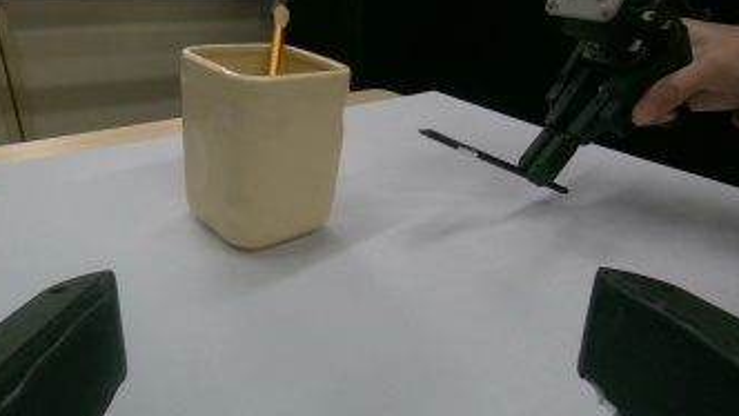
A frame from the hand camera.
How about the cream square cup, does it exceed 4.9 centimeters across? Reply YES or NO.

YES

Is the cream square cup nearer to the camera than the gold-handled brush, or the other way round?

The cream square cup

